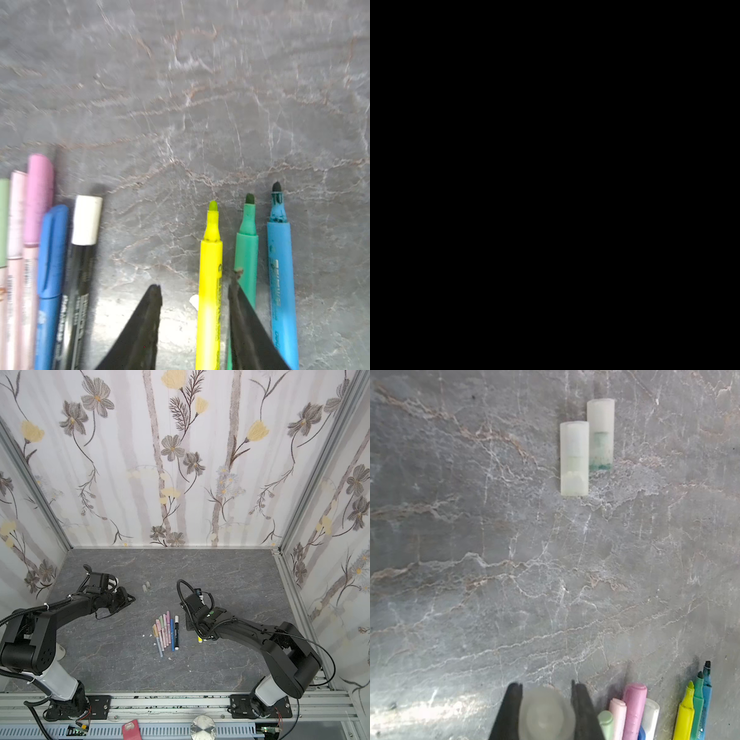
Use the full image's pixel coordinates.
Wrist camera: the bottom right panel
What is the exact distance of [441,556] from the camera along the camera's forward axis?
11.9 centimetres

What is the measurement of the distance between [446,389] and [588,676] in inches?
7.17

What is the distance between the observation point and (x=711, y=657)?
0.376 meters

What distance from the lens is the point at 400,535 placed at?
0.351 feet

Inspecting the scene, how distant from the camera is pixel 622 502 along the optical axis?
0.651 feet

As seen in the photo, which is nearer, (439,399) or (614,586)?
(439,399)

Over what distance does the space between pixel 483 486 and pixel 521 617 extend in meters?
0.068

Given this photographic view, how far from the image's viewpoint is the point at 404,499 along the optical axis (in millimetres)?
106

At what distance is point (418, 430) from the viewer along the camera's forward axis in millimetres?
104

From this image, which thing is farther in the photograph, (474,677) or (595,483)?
(595,483)

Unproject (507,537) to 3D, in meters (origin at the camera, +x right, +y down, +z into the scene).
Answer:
(-0.023, -0.008, 0.139)

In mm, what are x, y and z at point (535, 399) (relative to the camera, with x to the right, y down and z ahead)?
(-10, -72, 136)

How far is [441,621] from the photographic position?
12.5cm

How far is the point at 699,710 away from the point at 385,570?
0.352m

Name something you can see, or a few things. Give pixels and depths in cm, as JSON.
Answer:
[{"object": "frosted whitish pen cap", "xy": [546, 728], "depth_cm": 7.8}]

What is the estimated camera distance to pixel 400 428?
0.100m

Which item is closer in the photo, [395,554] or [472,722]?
[395,554]

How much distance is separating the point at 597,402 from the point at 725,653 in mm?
397
